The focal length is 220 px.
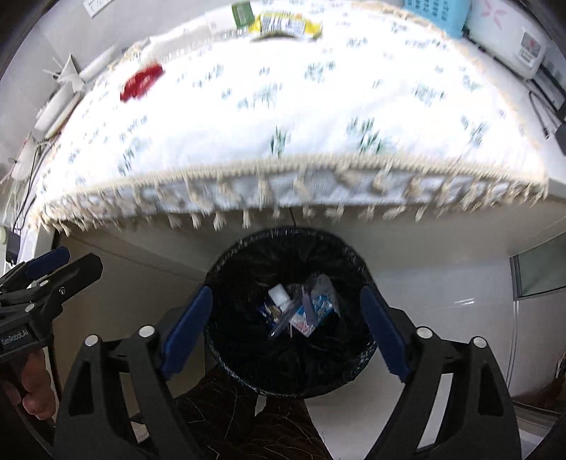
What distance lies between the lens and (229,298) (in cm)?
37.6

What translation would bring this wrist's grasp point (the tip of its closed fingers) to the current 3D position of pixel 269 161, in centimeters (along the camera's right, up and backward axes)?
(-1.4, 8.3, -1.3)

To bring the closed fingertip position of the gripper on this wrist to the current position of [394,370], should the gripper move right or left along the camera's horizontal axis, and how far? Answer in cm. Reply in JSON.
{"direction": "right", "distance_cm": 4.1}

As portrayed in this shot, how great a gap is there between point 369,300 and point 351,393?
0.981 meters

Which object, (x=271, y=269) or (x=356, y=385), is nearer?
(x=271, y=269)

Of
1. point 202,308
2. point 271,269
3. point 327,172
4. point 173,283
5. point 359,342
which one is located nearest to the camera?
point 202,308

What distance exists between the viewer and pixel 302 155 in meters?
0.138

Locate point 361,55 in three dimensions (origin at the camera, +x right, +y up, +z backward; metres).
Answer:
(0.081, 0.193, -0.172)

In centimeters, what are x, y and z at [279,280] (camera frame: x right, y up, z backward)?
(-2.0, -12.0, -52.4)

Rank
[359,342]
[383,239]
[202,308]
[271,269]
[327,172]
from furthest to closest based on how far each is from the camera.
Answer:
[271,269] → [383,239] → [359,342] → [327,172] → [202,308]

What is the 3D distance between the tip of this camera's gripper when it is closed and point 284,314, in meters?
0.410

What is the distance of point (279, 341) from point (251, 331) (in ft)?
0.259

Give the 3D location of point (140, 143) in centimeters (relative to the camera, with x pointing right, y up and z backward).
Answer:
(-14.2, 8.4, -16.2)

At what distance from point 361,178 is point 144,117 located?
237 millimetres

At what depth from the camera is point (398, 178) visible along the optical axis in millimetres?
148

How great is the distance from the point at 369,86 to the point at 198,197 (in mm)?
178

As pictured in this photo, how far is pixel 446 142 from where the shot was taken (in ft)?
0.408

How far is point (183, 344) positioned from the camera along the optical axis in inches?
2.93

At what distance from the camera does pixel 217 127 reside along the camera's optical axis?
151 mm

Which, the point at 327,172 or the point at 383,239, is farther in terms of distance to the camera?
the point at 383,239

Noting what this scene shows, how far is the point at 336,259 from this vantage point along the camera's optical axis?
35.8cm

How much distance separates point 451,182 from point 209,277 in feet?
1.139

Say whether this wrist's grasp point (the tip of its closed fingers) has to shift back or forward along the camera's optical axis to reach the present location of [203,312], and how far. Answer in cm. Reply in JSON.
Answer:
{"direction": "back", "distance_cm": 3.0}

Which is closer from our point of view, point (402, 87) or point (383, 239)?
point (402, 87)

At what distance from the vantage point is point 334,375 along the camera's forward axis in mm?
284

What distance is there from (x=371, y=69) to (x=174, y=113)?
20.0 centimetres

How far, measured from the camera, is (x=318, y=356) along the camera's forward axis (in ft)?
1.243
